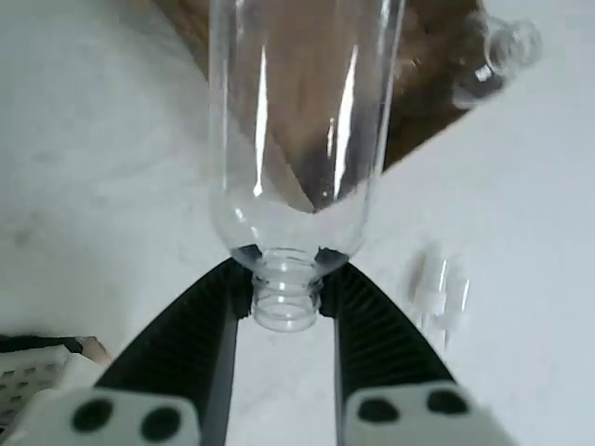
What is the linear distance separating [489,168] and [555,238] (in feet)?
0.309

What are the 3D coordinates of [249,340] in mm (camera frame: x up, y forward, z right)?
(-85, 293, -29)

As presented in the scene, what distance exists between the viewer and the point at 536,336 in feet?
1.197

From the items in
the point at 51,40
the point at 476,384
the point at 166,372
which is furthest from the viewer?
the point at 476,384

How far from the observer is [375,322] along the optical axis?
0.343 feet

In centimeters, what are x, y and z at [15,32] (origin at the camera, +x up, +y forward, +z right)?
(10.4, 23.6, -15.5)

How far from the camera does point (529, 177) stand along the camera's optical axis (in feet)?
1.171

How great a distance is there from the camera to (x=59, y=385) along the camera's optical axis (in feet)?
0.820

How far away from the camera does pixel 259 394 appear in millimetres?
299

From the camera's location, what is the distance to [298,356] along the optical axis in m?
0.304

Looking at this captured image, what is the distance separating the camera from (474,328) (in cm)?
34.2

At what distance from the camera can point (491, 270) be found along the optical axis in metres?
0.346

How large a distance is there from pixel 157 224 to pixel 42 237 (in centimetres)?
6.4

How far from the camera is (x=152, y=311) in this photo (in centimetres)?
26.9

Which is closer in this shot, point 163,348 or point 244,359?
point 163,348

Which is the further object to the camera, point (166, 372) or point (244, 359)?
point (244, 359)

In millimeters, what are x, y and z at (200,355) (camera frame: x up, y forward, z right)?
(-30, 93, -20)

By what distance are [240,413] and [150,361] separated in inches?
9.22

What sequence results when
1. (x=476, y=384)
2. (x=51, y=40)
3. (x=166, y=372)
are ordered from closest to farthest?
(x=166, y=372)
(x=51, y=40)
(x=476, y=384)

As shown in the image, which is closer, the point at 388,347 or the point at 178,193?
the point at 388,347

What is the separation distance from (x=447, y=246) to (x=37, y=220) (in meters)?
0.283

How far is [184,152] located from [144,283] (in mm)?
87
